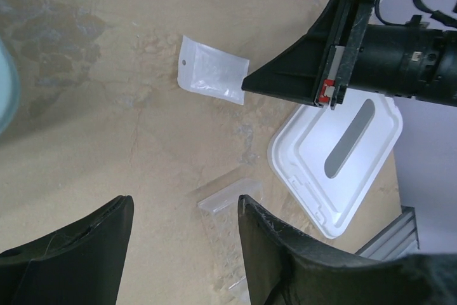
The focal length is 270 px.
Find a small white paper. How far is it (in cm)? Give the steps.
Pixel: (212, 70)
Edge pixels: (206, 95), (218, 50)
Size in the image = sqrt((218 - 206)^2 + (95 - 50)^2) = 47 px
True size: about 5.8 cm
Distance = focal length * true size / size in the image = 270 * 5.8 / 47 = 33.3 cm
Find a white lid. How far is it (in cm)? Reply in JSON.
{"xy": [326, 155], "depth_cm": 41.9}
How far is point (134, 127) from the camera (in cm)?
29.1
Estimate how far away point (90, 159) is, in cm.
27.1
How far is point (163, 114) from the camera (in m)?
0.306
